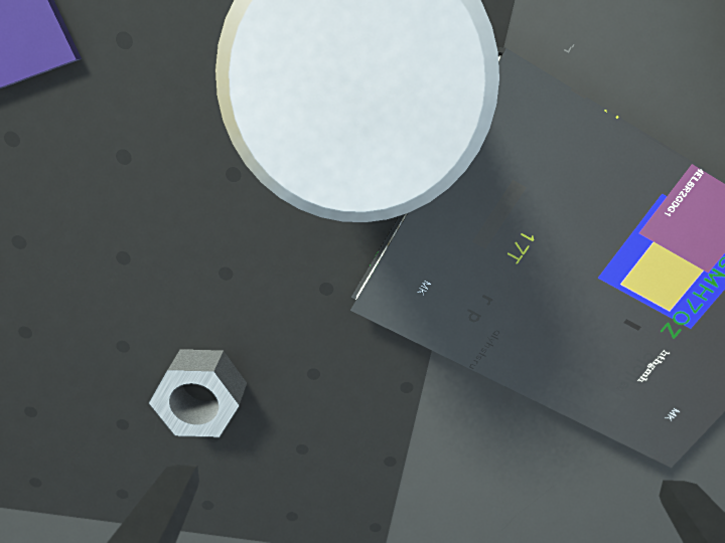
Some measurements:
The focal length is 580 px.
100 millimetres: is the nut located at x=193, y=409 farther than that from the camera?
yep

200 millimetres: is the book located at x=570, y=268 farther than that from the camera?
yep

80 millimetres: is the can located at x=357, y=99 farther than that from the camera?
yep

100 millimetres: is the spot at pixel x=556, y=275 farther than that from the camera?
yep

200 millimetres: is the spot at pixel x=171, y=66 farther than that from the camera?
yep

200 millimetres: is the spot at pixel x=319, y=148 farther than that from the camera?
nope

